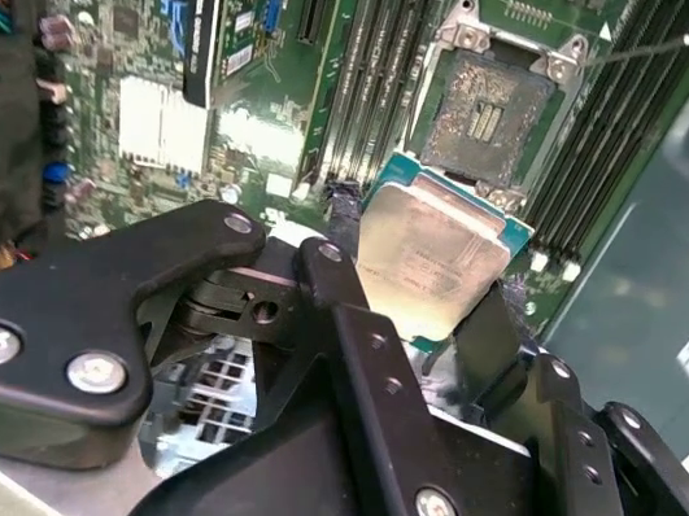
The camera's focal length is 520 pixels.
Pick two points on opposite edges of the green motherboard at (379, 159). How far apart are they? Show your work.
Real size: about 31.5 cm
Opposite edges: (70, 159), (646, 159)
Apparent size = 646 - 70 = 576 px
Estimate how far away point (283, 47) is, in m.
0.25
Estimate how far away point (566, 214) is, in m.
0.29
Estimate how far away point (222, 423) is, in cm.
31.8
